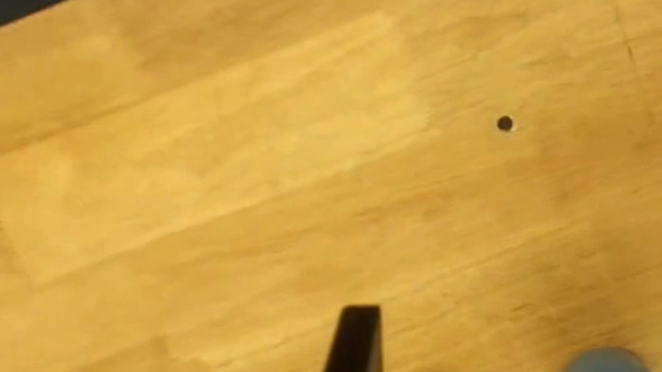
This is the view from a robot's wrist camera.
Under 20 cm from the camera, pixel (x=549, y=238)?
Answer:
No.
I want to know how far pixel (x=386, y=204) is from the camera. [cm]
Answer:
49 cm.
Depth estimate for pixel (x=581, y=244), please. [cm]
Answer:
47 cm.
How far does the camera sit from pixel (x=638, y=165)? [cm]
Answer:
46 cm.
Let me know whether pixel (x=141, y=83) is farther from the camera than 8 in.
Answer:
Yes.
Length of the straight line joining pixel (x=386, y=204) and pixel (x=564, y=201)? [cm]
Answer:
11 cm.
